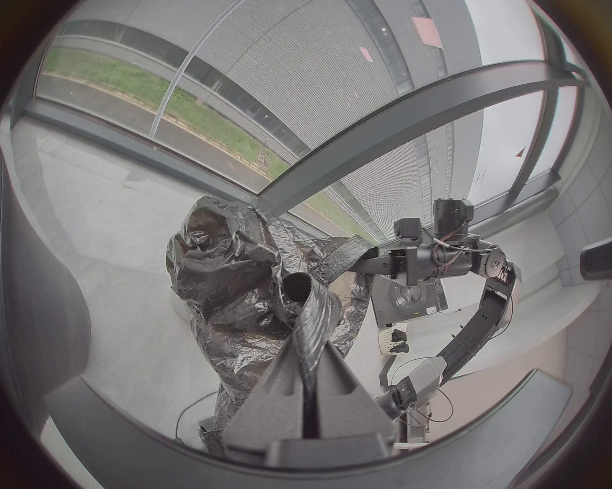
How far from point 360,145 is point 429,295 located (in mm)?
1744

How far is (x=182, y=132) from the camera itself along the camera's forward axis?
46.7cm

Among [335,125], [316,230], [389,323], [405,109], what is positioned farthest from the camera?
[389,323]

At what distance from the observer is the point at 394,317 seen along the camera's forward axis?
1670mm

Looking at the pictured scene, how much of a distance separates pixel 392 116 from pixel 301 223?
0.84m

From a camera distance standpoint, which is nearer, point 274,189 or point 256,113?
point 256,113

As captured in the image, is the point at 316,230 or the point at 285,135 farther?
the point at 316,230

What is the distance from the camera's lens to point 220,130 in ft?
1.67

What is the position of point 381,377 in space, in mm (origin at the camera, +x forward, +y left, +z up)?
(1375, -800, -1401)

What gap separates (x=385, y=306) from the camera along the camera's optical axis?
175.1 cm

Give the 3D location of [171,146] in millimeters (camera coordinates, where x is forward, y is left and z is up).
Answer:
(501, 553, 408)

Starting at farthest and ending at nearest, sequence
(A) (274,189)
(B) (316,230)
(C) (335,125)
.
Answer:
(B) (316,230) > (A) (274,189) > (C) (335,125)

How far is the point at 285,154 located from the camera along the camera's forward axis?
0.66m

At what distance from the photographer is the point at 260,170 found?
723 millimetres

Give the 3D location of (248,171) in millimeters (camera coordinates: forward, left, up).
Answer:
(722, 274, 349)

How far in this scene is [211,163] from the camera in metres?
0.64

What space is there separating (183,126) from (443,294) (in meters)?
2.36

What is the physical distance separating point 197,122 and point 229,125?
12.4cm

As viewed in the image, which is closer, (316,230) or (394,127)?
(394,127)

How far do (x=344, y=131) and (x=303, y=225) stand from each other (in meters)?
0.70

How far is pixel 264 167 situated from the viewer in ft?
2.33

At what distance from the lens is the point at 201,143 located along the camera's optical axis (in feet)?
1.77

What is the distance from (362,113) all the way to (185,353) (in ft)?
3.39
